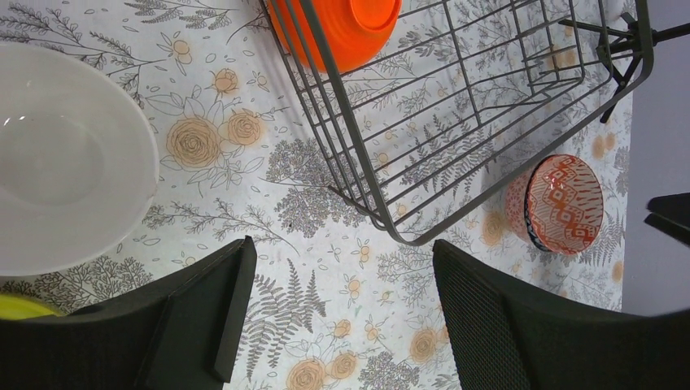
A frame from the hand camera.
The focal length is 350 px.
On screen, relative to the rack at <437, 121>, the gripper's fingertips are lower.
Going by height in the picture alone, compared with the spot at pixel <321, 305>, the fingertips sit higher.
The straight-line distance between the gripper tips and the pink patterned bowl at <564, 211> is 413 mm.
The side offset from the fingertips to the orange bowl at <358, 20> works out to 10 mm to the right.
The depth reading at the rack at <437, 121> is 393 mm.
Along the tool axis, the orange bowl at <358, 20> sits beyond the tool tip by 168 mm.
